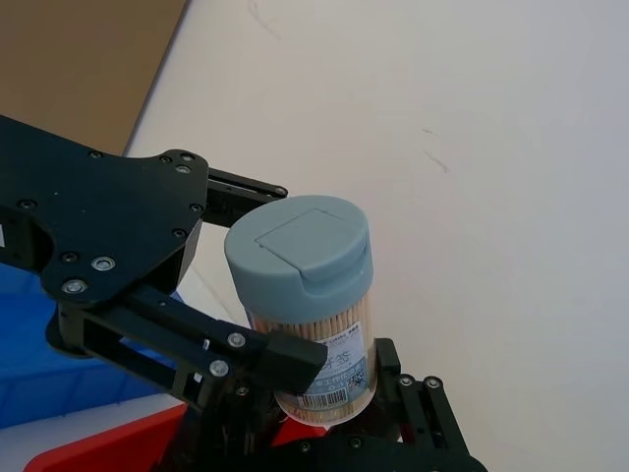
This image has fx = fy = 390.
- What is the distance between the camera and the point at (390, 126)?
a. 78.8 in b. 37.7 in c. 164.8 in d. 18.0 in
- d
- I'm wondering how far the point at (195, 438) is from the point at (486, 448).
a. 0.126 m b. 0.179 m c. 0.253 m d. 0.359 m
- d
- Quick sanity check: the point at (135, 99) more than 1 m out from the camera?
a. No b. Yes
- a
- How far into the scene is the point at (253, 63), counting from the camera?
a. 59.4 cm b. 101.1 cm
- a
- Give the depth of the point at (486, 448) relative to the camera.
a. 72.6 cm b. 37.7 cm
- b
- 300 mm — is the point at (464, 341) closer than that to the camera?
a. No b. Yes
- a
